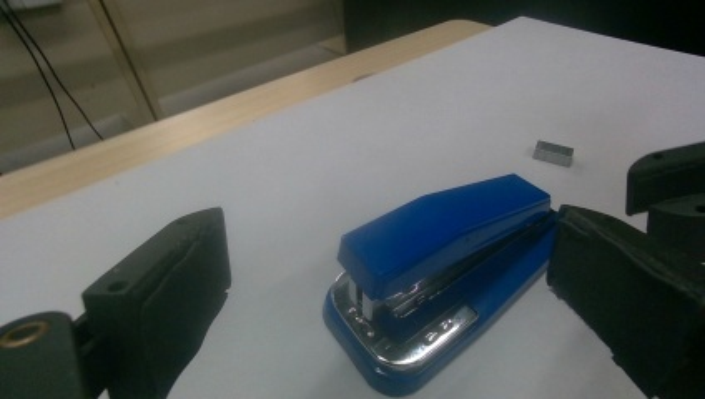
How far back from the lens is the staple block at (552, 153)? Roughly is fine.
25 cm
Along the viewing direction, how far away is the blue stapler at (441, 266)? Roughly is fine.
14 cm
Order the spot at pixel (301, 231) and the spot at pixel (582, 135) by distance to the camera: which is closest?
the spot at pixel (301, 231)
